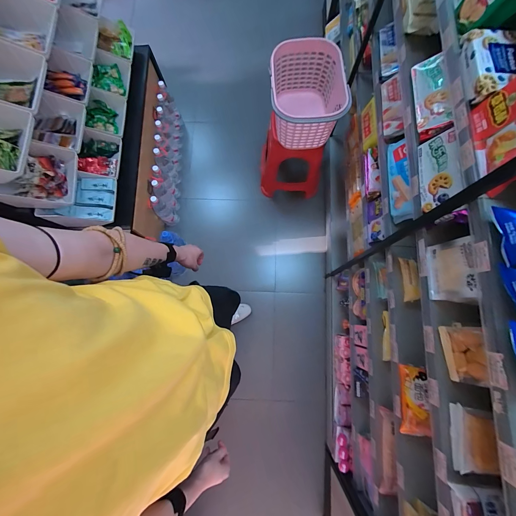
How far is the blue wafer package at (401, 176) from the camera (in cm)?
82.9
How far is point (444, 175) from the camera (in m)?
0.623
